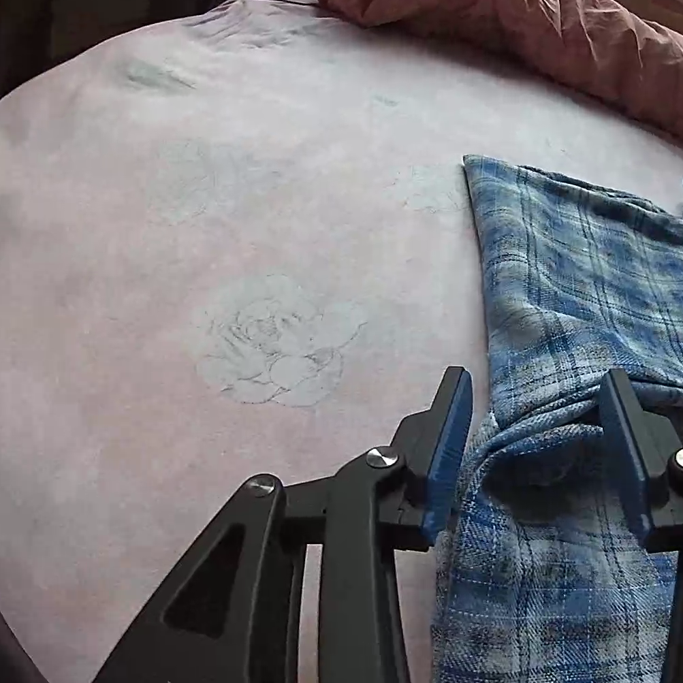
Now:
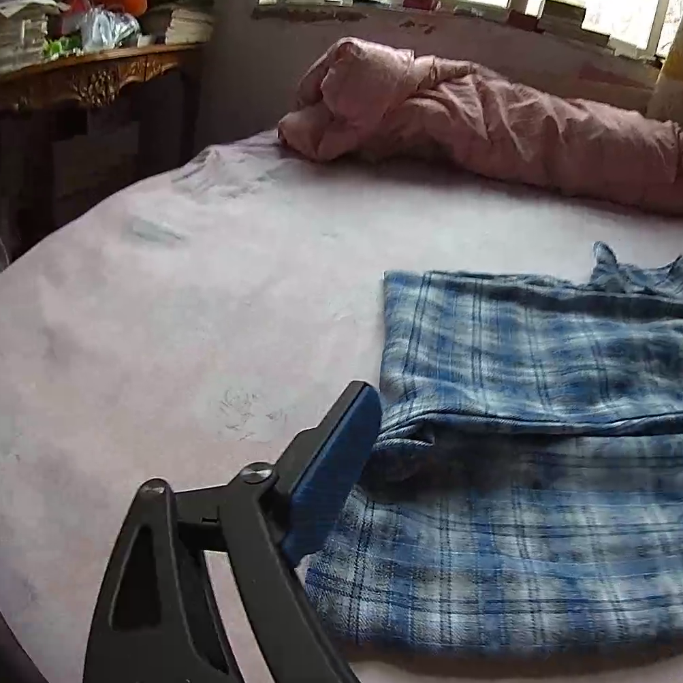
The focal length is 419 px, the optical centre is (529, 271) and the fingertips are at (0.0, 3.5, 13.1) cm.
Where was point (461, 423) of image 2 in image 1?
[648, 395]
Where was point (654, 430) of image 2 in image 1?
out of view
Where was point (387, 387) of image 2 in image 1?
[513, 325]
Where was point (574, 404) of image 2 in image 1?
out of view
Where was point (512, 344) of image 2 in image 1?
[631, 276]
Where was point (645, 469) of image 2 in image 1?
out of view
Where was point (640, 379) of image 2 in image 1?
out of view
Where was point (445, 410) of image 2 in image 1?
[632, 374]
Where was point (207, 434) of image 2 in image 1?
[208, 385]
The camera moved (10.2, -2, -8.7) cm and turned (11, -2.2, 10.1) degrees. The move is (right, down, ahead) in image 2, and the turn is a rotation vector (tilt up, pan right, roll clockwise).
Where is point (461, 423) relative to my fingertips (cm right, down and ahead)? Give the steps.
Match in image 1: (648, 395)
Lens distortion: small
Without the rotation = (648, 395) rotated by (-11, 2.2, -10.1) degrees = (705, 464)
Shift in x = 705 − 461 = 244 px
Pixels from centre = 705 − 529 = 176 px
Depth = (focal length × move right − pixels from centre × move ahead) ÷ shift = (419 × 10.2 − 176 × (-8.7)) ÷ 244 = (4273.8 − (-1531.2)) ÷ 244 = 5805 ÷ 244 = 23.8 cm
Right of the camera ≈ -4.1 cm
Down from the camera ≈ 9.1 cm
Offset = (right, down, depth) − fingertips = (-4.1, 9.1, 23.8) − (0.0, 3.5, 13.1) = (-4.1, 5.6, 10.7) cm
Between the fingers? no
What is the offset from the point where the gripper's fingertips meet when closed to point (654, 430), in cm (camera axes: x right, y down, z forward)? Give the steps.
Match in image 1: out of view, so can't triangulate
Depth by eye ≈ 29.1 cm
Right of the camera ≈ 9.4 cm
Down from the camera ≈ 12.0 cm
Offset = (right, down, depth) − fingertips = (9.4, 12.0, 29.1) − (0.0, 3.5, 13.1) = (9.4, 8.5, 16.0) cm
Between the fingers? no
